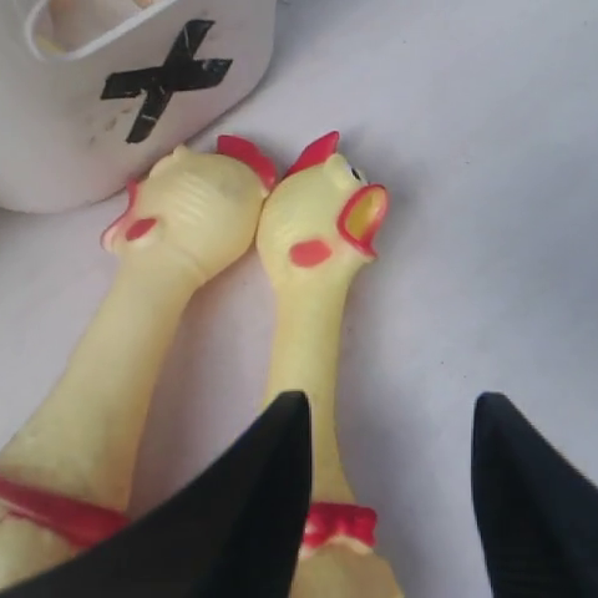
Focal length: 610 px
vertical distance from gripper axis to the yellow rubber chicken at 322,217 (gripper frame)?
Offset is 0.8 cm up.
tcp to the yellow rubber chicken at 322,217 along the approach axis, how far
Looks like 13.0 cm.
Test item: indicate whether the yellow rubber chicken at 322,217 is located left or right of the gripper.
Going by the photo, left.
